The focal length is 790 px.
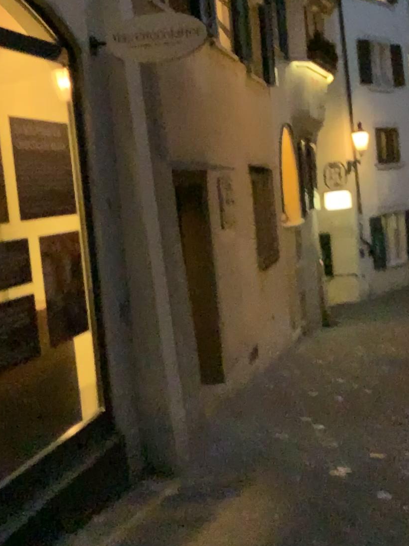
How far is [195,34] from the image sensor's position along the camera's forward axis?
4718 millimetres

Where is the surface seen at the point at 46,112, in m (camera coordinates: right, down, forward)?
(-0.91, -0.93, 4.56)

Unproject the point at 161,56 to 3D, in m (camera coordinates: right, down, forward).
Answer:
(-0.25, -1.26, 4.62)

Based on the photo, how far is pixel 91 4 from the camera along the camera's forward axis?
486 cm

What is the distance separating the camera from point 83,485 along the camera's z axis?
4.39 meters

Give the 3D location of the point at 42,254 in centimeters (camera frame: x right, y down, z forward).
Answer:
(-84, -10, 411)

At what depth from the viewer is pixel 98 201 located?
4729 mm

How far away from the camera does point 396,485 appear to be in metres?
4.70

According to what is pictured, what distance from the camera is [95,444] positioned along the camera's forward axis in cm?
458

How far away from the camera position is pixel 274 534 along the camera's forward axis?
3931 mm

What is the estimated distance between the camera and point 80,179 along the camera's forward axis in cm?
454

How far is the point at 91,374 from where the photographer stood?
181 inches
